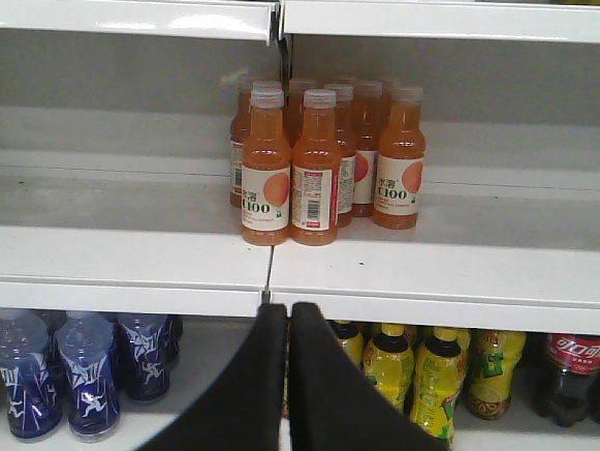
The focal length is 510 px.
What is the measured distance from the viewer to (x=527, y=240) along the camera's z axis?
2.343 feet

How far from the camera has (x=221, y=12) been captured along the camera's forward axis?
44.7 centimetres

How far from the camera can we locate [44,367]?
0.703m

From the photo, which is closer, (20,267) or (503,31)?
(503,31)

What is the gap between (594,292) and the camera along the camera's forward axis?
59.1 centimetres

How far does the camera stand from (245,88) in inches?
29.12

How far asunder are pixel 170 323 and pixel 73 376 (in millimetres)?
180

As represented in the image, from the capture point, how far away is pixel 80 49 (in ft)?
2.598

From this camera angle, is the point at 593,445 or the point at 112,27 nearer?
the point at 112,27

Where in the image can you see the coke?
(571, 373)

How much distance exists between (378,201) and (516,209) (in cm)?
24.6

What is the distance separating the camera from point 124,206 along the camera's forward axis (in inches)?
30.17

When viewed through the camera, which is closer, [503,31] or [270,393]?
[270,393]

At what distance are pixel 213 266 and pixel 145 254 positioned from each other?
0.295 ft

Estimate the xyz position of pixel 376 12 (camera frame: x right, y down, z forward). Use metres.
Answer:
(0.066, -0.185, 0.444)

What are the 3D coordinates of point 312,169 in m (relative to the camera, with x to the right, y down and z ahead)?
(0.015, -0.069, 0.626)

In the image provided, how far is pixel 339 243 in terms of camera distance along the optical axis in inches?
26.70

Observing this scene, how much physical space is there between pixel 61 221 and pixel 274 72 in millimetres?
387
